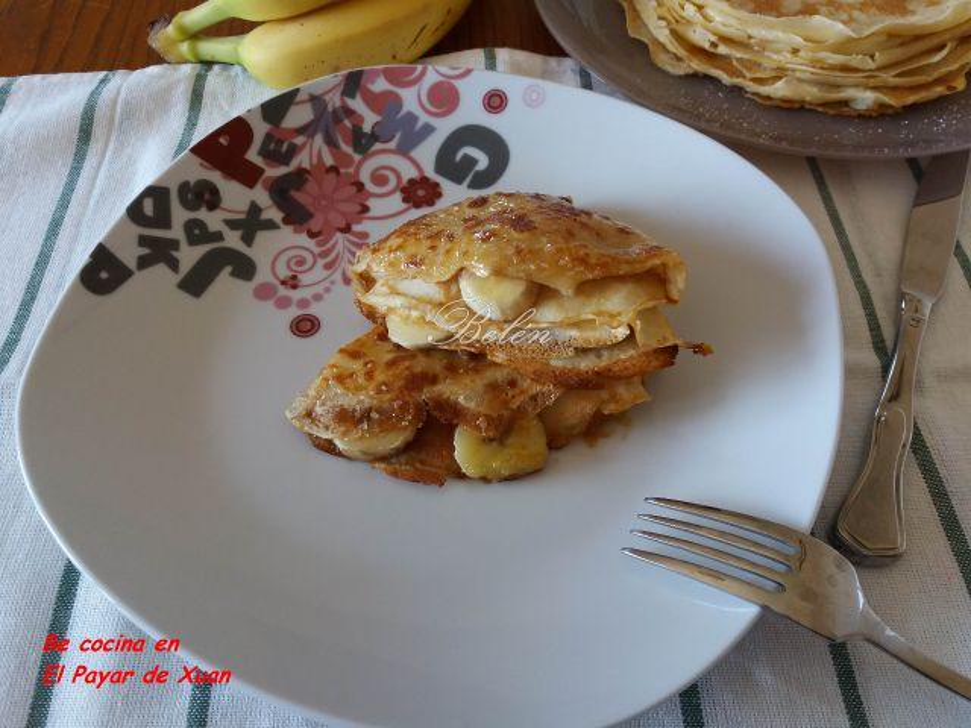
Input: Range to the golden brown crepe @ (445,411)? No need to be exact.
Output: It's about 14 in away.
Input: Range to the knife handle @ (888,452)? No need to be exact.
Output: It's about 14 in away.
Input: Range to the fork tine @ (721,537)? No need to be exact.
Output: It's about 12 in away.
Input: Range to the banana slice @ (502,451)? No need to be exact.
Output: It's about 14 in away.
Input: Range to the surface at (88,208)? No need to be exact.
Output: It's about 18 in away.
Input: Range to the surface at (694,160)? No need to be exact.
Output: It's about 16 in away.
